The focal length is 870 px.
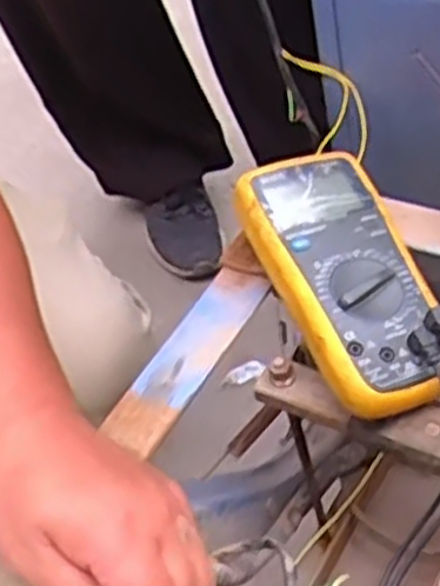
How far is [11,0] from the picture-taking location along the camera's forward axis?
3.178ft

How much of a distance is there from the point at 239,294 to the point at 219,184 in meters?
0.70

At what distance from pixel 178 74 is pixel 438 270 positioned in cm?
61.5

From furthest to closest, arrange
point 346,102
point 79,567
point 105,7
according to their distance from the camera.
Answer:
point 105,7 > point 346,102 > point 79,567

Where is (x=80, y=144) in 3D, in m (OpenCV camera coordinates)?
(-0.170, -0.182, 1.136)

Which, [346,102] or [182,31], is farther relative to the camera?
[182,31]

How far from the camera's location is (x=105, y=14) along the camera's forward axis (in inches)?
38.00

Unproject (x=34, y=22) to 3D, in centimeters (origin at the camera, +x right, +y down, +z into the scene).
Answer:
(-19.2, -28.2, 98.6)

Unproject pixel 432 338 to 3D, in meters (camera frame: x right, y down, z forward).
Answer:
(0.122, 0.026, 0.489)

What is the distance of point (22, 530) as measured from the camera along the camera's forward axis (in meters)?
0.40

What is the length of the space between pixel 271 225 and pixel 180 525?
194mm

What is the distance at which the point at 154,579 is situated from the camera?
0.38 m

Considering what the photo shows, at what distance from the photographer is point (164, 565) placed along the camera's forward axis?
15.39 inches

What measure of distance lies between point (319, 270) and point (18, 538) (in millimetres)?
225

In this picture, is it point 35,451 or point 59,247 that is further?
point 59,247

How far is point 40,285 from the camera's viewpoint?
0.73m

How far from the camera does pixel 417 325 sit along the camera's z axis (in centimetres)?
49.7

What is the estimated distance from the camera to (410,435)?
498mm

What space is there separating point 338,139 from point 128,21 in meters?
0.44

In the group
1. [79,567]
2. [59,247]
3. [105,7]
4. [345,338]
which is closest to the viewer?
[79,567]

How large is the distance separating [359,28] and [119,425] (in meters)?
0.30

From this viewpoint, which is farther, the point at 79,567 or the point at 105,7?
the point at 105,7

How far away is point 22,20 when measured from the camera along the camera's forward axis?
98.6cm
